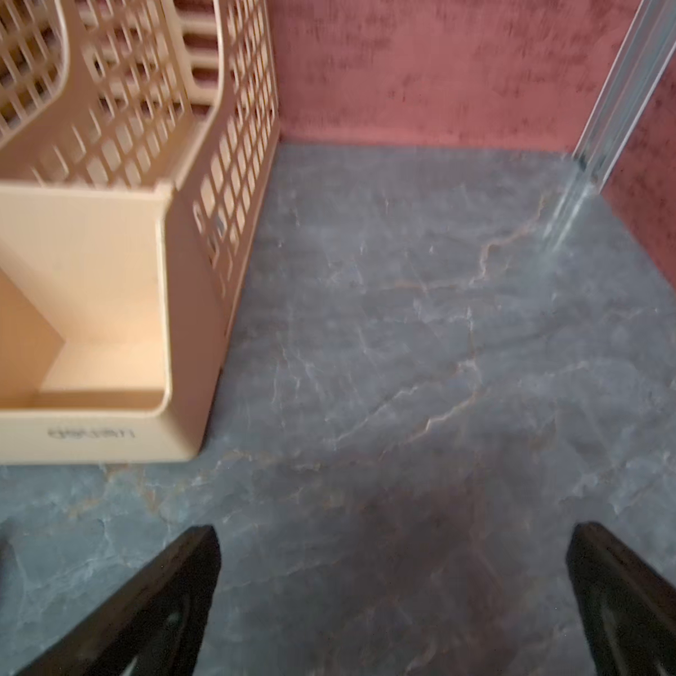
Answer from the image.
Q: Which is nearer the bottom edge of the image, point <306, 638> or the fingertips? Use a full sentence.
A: Point <306, 638> is nearer the bottom of the image than the fingertips.
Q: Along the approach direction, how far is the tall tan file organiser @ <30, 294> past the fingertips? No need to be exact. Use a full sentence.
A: Projected onto the approach axis, the distance from the fingertips to the tall tan file organiser @ <30, 294> comes to 4 inches.
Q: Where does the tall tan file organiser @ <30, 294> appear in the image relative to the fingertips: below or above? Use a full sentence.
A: The tall tan file organiser @ <30, 294> appears above the fingertips in the image.
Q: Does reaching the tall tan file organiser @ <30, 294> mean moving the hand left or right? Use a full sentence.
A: Relative to the end effector, the tall tan file organiser @ <30, 294> falls on the left.
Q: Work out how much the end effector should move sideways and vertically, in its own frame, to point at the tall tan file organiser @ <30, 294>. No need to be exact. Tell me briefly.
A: Go 6 inches to the left and 1 inch up.
